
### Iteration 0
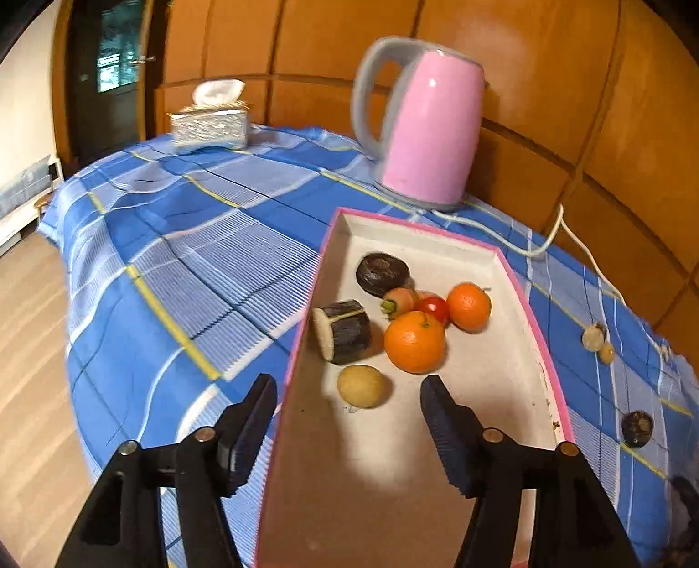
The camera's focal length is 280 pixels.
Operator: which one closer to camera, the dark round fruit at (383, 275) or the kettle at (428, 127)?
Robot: the dark round fruit

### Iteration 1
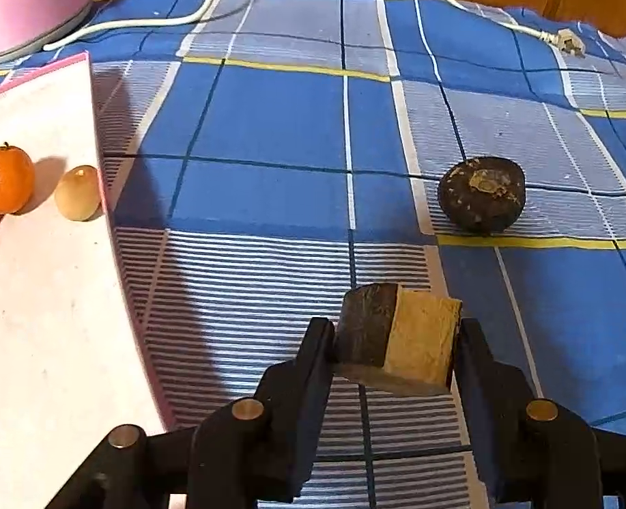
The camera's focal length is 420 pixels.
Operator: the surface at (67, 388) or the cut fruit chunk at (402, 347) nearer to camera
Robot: the cut fruit chunk at (402, 347)
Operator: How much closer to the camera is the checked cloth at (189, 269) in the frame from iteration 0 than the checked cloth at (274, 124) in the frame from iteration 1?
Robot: 0.036m
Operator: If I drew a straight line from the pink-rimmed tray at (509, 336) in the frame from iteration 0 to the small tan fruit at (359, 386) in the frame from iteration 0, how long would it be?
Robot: roughly 0.163m
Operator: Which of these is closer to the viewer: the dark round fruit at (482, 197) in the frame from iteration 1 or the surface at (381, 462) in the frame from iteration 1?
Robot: the surface at (381, 462) in the frame from iteration 1
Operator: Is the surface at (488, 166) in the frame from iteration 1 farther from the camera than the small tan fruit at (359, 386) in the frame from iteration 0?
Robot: yes
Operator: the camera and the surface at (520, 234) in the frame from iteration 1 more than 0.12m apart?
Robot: yes
